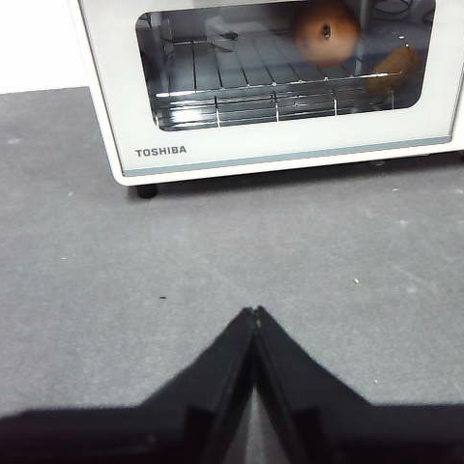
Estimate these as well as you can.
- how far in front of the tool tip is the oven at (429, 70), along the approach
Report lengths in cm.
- The along-axis distance from the fingertips to the oven at (429, 70) works out to 27.3 cm.
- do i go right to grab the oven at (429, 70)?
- yes
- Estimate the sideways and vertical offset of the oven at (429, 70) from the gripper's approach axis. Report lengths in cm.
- The alignment correction needed for the oven at (429, 70) in the tool frame is 14.1 cm right and 6.9 cm up.
